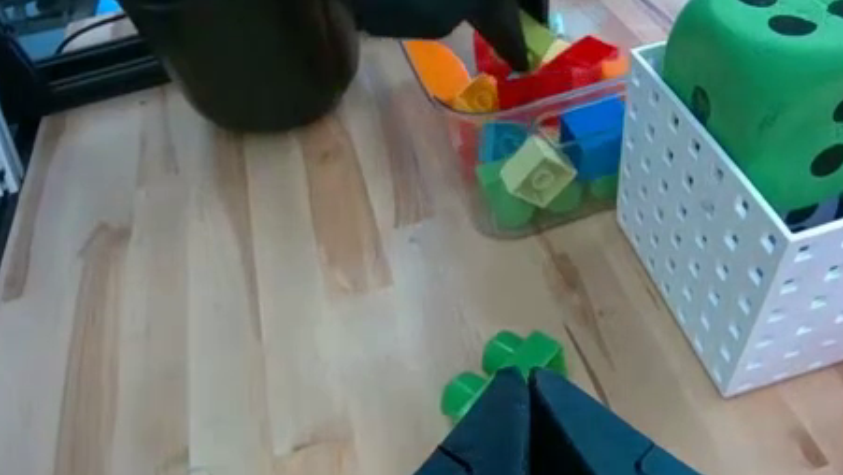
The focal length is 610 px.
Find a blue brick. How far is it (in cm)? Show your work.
Position in the image: (591, 124)
Endpoints: (592, 103), (592, 180)
Size in the image = 180 − 103 = 77 px
Real size ≈ 4.6 cm
Distance = focal length × real size ÷ size in the image = 610 × 4.6 ÷ 77 = 36.4 cm
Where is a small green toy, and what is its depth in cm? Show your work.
Position in the image: (529, 352)
Endpoints: (444, 392), (557, 342)
Size in the image = √((557 − 444)² + (392 − 342)²) = 124 px
Real size ≈ 6.3 cm
Distance = focal length × real size ÷ size in the image = 610 × 6.3 ÷ 124 = 31.0 cm
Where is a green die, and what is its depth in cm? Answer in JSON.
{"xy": [800, 49], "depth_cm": 22.1}
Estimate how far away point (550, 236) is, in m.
0.401
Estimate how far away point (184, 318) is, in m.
0.393
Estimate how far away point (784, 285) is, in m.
0.244
